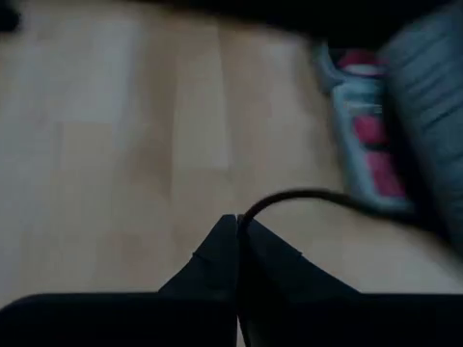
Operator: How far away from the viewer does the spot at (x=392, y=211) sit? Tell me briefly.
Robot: It's roughly 22.3 cm from the lens.
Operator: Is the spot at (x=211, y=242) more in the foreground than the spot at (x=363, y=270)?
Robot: yes
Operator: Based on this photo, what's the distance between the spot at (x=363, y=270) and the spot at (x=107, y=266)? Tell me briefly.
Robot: 16.1 cm
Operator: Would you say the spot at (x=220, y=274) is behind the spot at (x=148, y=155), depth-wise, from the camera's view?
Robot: no
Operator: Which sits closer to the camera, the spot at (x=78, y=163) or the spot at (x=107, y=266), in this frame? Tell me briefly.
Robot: Going with the spot at (x=107, y=266).
